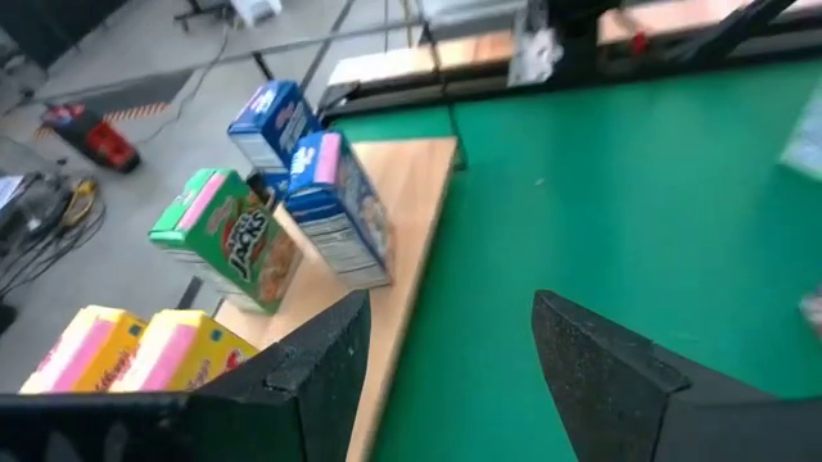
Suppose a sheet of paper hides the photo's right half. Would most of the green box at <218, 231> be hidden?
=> No.
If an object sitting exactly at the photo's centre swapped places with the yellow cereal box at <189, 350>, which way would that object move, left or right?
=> Left.
